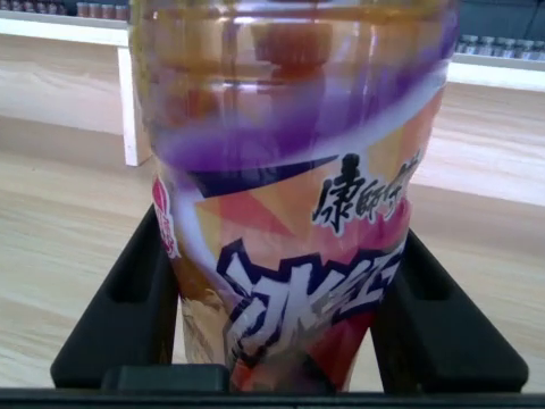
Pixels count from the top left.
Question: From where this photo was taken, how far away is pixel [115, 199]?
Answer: The depth is 0.43 m.

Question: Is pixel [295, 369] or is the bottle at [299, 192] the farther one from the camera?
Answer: Pixel [295, 369] is more distant.

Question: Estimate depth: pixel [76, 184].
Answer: Maybe 0.45 m.

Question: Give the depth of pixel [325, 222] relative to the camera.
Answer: Pixel [325, 222] sits about 0.07 m away.

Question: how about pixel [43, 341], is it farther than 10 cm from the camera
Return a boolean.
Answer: True

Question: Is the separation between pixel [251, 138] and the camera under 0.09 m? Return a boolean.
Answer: True

